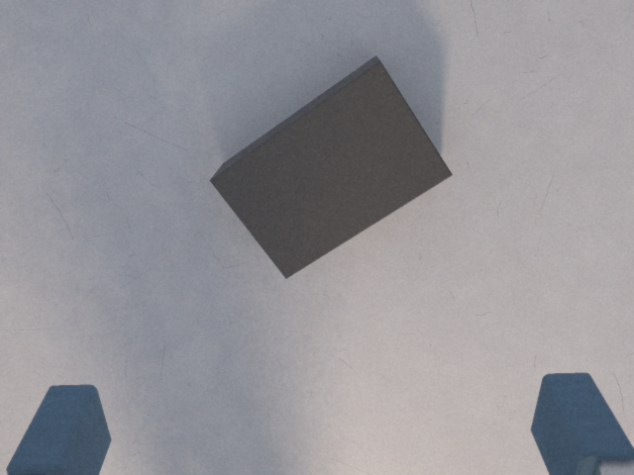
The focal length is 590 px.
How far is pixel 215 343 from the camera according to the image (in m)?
0.343

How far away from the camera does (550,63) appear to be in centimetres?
28.0

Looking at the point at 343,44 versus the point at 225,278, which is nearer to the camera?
the point at 343,44

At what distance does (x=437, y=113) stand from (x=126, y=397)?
24.7 centimetres

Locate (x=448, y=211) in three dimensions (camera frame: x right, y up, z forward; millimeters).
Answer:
(69, 14, 308)

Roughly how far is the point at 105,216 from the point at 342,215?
13.3 cm

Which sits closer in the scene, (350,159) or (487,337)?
(350,159)

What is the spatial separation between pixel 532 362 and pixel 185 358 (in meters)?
0.202

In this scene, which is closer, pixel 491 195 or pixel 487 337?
pixel 491 195

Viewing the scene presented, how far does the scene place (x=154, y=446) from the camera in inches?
14.65

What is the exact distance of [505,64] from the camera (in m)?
0.281

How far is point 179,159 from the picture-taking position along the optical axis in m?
0.304

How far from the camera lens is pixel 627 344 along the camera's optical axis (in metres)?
0.332

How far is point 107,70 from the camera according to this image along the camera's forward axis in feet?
0.949

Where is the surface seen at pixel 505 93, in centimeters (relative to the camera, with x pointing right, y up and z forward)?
(9.2, 7.0, 28.5)

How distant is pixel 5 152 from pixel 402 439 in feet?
0.917

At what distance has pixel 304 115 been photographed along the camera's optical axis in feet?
0.850

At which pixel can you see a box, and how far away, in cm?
(331,169), 26.7 cm
